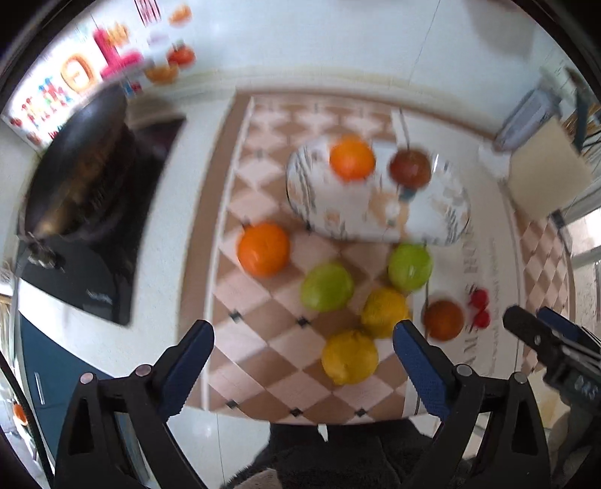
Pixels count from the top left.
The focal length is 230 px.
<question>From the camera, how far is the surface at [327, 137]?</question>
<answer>I'd say 13 inches.</answer>
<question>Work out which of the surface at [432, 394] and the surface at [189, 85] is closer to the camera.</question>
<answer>Going with the surface at [432, 394].</answer>
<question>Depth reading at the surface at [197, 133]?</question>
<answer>14 inches, roughly.</answer>
